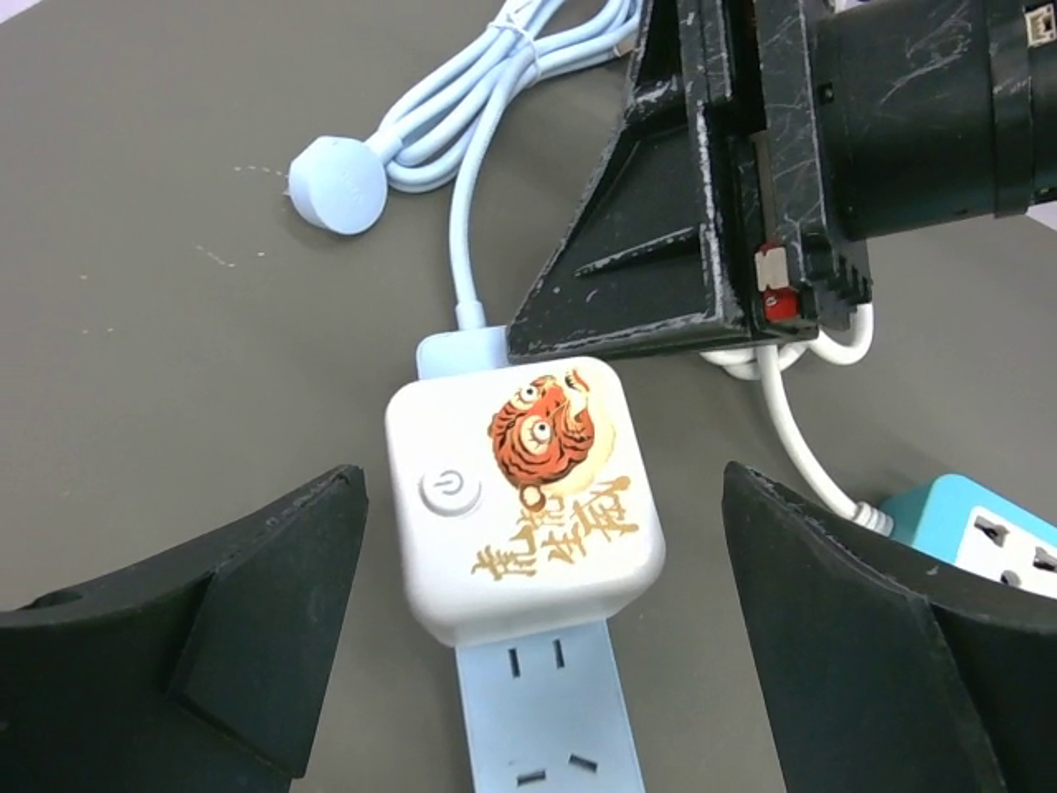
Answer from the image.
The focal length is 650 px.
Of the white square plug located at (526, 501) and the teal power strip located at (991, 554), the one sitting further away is the teal power strip.
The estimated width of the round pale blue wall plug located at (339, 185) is 3.8 cm.
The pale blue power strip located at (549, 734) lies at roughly 17.2 cm from the camera.
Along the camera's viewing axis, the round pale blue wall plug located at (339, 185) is 25.0 cm out.
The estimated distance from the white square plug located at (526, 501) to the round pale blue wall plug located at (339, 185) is 17.1 cm.
